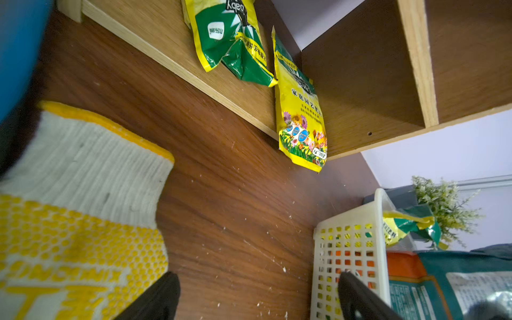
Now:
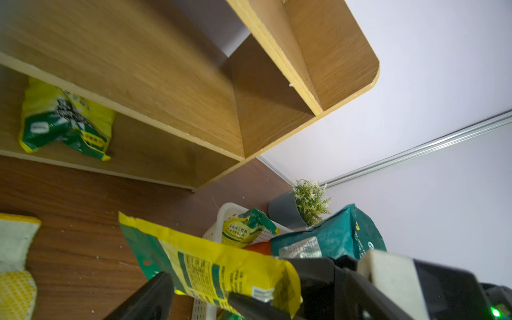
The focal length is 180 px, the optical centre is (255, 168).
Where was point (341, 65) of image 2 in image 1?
out of view
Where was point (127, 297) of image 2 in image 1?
[250, 291]
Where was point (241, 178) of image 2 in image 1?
[342, 160]
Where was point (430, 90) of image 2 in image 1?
out of view
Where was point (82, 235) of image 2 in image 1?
[210, 192]
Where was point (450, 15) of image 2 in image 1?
out of view
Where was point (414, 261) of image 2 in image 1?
moved
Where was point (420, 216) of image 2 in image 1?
out of view
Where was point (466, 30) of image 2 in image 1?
out of view
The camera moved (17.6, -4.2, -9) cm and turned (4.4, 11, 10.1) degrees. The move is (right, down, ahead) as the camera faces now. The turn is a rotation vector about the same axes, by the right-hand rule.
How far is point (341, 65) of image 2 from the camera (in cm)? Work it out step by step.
Match in image 1: out of view, so can't triangulate
Depth by eye ≈ 23.9 cm
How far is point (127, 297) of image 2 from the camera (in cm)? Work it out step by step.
Match in image 1: (250, 291)
Lens distortion: small, but non-square pixels can throw off triangulation
Depth by eye ≈ 27.0 cm
